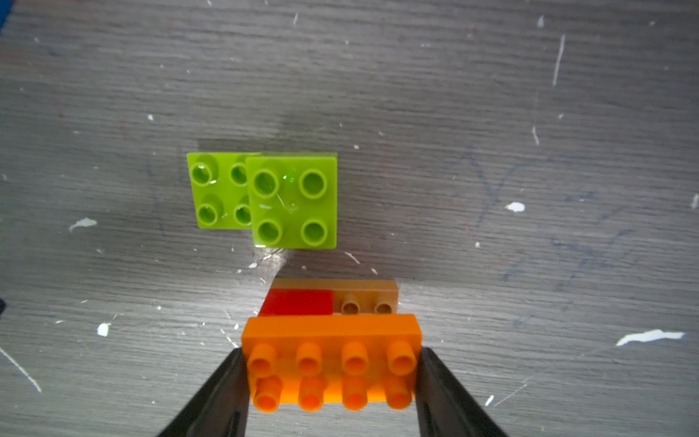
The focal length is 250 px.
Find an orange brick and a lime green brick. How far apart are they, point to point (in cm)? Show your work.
Orange brick: at (319, 360), depth ≈ 7.9 cm
Lime green brick: at (292, 185), depth ≈ 8.1 cm
Difference across the image ≈ 5.4 cm
Depth difference = 8.1 - 7.9 = 0.2 cm
Straight-line distance = √(difference across the image² + depth difference²) = √(5.4² + 0.2²) = 5.4 cm
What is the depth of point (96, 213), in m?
0.120
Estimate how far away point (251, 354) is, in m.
0.081
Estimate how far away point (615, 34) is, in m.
0.090
